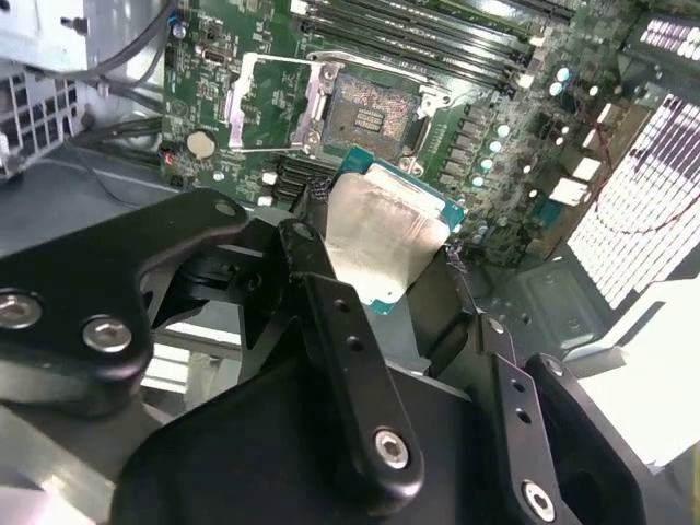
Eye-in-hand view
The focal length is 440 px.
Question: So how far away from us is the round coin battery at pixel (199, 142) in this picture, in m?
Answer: 0.315 metres

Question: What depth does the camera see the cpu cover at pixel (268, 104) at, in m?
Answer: 0.303 metres

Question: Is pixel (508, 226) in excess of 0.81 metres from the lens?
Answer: nope

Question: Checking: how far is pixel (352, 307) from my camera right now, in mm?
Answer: 88 millimetres

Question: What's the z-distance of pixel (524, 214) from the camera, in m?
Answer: 0.349 metres

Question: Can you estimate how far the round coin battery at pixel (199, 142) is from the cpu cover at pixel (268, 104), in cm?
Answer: 5.8 centimetres

